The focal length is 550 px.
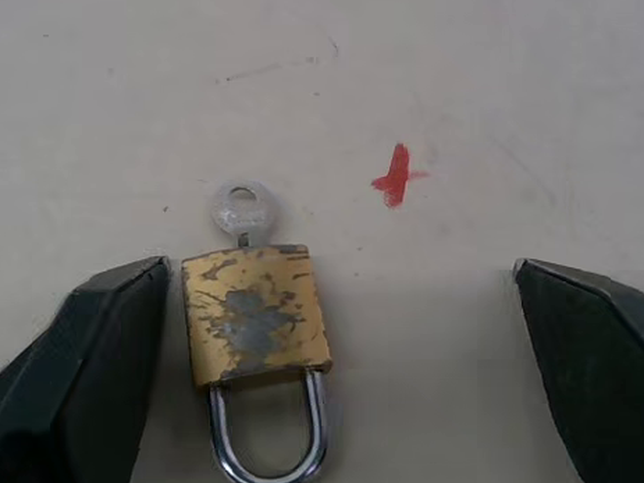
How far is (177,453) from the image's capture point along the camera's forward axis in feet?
0.298

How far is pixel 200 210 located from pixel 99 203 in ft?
0.067

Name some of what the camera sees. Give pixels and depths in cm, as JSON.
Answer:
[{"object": "key", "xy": [239, 209], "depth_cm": 10.7}, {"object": "brass padlock", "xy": [256, 330], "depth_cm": 8.9}]

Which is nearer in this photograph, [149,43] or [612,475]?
[612,475]

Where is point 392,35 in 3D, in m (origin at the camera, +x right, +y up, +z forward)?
(0.017, 0.050, 0.134)

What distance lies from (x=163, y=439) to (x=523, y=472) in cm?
6.3

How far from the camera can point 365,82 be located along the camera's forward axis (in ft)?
0.415

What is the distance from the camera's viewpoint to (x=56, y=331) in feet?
0.221

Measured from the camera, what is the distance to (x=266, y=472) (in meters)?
0.090

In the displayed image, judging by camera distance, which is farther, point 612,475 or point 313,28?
point 313,28

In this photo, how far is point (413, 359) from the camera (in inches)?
4.00

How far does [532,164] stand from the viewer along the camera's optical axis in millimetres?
122

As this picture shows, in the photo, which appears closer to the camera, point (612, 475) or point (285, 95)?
point (612, 475)

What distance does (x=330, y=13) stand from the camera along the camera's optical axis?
135mm

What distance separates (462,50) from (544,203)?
0.139ft

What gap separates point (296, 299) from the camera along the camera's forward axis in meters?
0.093

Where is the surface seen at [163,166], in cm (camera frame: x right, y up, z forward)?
(-3.3, 1.6, 11.3)

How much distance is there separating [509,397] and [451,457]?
0.016 metres
